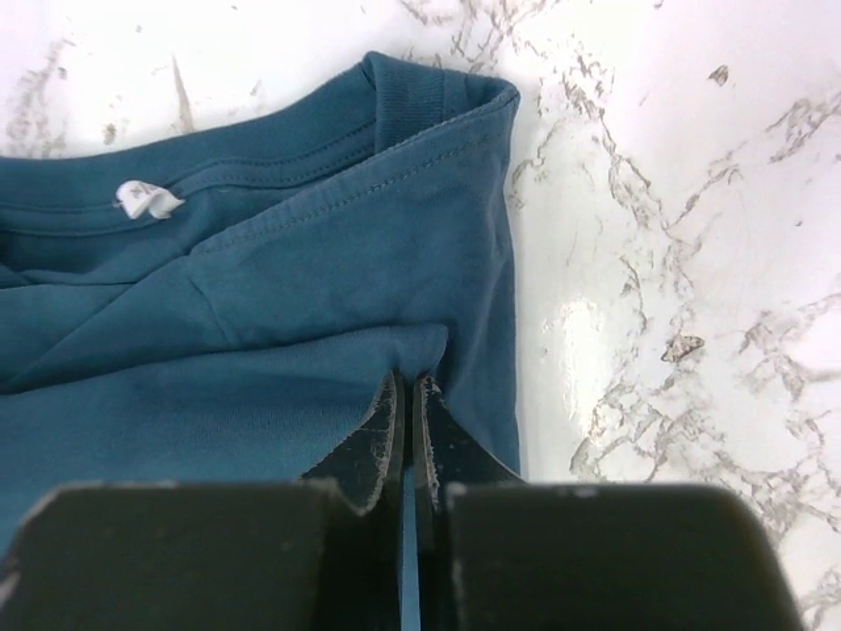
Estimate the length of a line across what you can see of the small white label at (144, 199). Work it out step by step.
True size ≈ 2.0 cm
Opposite edges: (117, 199), (183, 199)
Apparent size = 183 - 117 = 66 px
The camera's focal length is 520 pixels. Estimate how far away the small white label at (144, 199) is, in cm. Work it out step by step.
Depth = focal length × true size / apparent size = 520 × 2.0 / 66 = 15.8 cm
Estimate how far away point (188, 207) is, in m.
0.169
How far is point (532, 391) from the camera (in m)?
0.170
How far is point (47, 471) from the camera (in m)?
0.169
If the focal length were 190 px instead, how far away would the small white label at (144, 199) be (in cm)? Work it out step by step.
Depth = focal length × true size / apparent size = 190 × 2.0 / 66 = 5.8 cm
